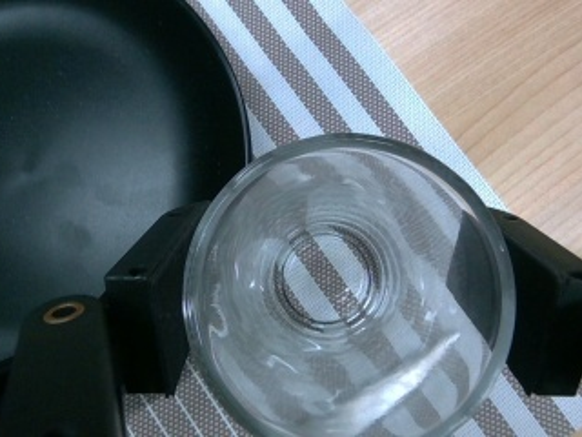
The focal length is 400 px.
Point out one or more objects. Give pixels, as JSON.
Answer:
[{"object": "clear glass", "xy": [350, 292]}]

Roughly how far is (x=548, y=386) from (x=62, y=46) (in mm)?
228

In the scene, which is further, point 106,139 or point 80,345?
point 106,139

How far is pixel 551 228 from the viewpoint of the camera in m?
0.18

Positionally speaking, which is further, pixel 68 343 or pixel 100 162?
pixel 100 162

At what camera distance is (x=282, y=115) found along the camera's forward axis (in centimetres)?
19.2

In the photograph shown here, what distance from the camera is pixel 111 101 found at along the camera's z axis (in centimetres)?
18.8

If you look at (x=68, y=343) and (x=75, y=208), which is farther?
(x=75, y=208)

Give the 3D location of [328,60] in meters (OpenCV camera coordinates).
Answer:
(0.018, -0.078, 0.194)

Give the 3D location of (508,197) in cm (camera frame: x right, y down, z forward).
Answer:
(10.3, -1.0, 18.4)

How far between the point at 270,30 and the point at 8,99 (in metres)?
0.13

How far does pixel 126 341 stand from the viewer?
0.07 metres

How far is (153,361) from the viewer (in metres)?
0.07

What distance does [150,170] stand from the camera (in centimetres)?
18.4

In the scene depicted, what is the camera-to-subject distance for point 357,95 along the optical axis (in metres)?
0.19

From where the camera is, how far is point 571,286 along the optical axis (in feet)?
0.22

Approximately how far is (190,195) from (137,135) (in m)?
0.04

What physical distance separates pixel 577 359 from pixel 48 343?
9.1cm
